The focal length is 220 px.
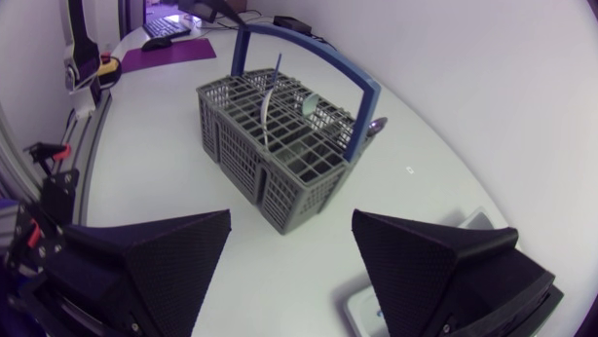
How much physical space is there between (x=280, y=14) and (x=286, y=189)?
1521 mm

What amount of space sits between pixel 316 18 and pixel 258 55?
0.547 m

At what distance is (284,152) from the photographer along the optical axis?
0.226m

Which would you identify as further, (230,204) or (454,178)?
(454,178)

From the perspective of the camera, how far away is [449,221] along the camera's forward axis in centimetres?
37.1

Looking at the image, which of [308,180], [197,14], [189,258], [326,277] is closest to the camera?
[189,258]

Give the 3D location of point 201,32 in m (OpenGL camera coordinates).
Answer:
(-0.441, 0.610, -0.791)

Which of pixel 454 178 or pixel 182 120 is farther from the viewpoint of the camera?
pixel 454 178

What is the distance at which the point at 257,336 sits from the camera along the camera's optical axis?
19.4cm

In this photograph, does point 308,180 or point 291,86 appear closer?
point 308,180

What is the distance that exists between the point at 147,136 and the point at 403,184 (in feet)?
1.674

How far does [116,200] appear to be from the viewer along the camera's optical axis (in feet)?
0.822

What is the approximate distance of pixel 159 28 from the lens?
750 millimetres

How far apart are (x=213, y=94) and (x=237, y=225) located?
183mm

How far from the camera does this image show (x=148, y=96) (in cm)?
42.3

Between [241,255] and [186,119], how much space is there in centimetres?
29.6

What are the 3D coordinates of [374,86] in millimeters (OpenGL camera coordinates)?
(66, 71, -176)

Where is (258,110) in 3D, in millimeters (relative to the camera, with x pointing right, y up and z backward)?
(-50, 72, -265)

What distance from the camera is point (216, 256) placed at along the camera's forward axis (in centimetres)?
8.8

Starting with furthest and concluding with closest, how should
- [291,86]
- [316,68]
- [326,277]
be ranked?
[316,68] → [291,86] → [326,277]

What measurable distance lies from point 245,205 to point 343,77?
580mm

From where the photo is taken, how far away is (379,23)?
2.221 ft

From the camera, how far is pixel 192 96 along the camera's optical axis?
0.454m
